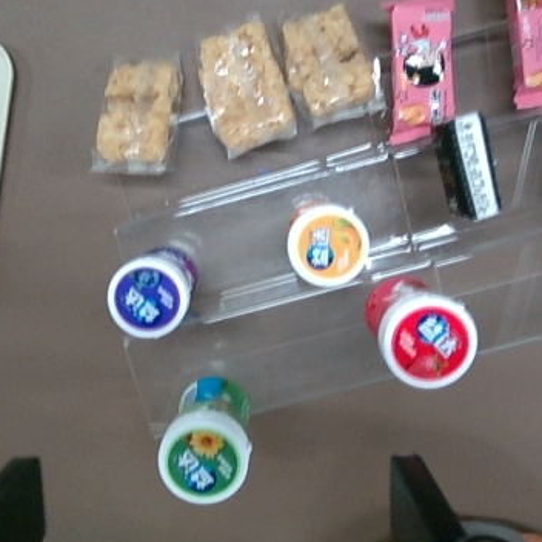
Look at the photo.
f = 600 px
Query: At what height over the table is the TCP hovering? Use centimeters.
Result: 42.2 centimetres
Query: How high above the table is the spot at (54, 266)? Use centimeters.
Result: 0.0 centimetres
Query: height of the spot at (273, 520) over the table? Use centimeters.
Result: 0.0 centimetres
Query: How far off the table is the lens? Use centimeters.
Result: 56.8 centimetres
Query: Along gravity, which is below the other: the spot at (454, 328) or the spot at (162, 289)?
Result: the spot at (162, 289)
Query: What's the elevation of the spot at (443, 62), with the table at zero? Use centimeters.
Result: 6.6 centimetres
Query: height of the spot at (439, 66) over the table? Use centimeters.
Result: 6.6 centimetres
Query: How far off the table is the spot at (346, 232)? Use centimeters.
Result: 17.1 centimetres
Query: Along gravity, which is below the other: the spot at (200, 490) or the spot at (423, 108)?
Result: the spot at (423, 108)
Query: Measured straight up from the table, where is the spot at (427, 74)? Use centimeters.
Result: 6.6 centimetres
